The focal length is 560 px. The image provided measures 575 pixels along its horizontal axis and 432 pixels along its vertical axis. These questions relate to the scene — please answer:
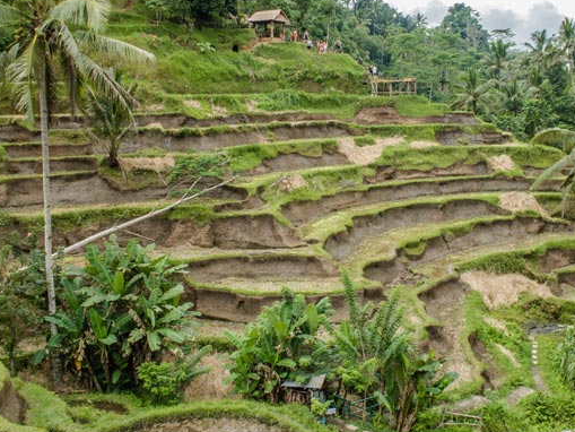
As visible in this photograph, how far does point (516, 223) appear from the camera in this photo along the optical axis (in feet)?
96.3

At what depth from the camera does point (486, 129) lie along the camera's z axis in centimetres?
4029

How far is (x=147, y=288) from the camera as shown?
1531 centimetres

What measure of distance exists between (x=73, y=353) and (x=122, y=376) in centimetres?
133

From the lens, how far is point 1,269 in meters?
14.9

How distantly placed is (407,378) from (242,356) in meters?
3.86

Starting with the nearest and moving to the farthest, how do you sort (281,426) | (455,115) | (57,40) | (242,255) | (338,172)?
1. (281,426)
2. (57,40)
3. (242,255)
4. (338,172)
5. (455,115)

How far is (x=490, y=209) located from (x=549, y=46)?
34.4m

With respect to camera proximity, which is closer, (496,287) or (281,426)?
(281,426)

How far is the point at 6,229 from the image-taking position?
867 inches

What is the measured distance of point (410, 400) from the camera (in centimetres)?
1226

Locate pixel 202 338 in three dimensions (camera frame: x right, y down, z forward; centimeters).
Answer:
(-253, 372, 1727)

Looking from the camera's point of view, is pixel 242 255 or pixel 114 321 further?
pixel 242 255

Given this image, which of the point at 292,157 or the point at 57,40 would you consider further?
the point at 292,157

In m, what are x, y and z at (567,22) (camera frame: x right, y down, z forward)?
(28.12, -19.50, 53.66)

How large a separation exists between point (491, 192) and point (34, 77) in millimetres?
26757

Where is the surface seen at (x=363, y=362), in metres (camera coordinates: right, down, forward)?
(1.75, 3.36, 12.70)

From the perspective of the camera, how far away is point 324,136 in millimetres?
37064

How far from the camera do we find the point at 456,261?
24412 millimetres

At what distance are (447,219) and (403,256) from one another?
6508mm

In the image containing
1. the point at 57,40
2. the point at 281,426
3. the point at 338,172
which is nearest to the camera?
the point at 281,426

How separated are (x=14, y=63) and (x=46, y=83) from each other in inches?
39.5

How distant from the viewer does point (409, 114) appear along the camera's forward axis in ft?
142
